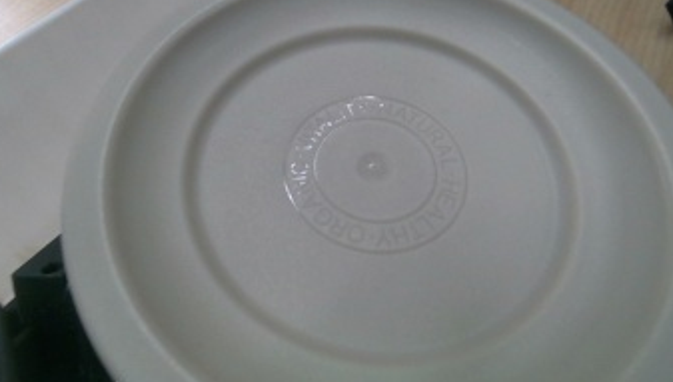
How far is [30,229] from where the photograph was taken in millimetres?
177

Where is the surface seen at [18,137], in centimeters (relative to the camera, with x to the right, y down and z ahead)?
(-12.0, -2.0, 15.5)

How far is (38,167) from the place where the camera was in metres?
0.167

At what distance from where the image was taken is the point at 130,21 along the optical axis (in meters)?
0.169

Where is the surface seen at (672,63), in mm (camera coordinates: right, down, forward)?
(193, -74, 256)

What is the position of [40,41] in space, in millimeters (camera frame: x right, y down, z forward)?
(-105, -53, 146)

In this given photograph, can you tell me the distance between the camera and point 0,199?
16.1 centimetres

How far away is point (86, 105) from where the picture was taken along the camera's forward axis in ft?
0.562

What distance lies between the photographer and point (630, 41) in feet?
0.872

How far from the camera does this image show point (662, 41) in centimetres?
26.5

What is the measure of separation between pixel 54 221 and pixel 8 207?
0.072ft

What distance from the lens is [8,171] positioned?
0.158m

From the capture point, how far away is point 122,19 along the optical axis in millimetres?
166
